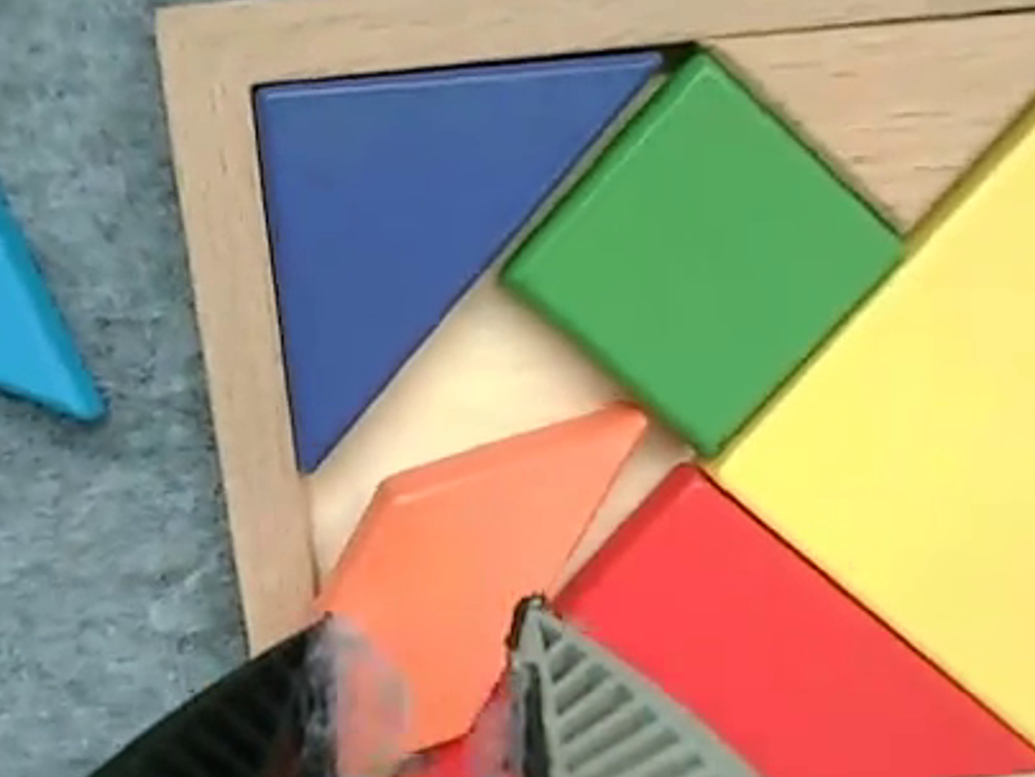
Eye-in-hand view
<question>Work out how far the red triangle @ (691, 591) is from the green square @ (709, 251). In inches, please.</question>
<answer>1.7 in</answer>
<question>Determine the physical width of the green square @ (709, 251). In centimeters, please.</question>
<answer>3.5 cm</answer>
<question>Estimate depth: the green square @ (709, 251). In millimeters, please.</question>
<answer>140 mm</answer>
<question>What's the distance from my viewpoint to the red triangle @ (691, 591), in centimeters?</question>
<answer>15.3 cm</answer>
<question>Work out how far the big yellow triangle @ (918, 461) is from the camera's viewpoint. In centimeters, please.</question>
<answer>14.9 cm</answer>
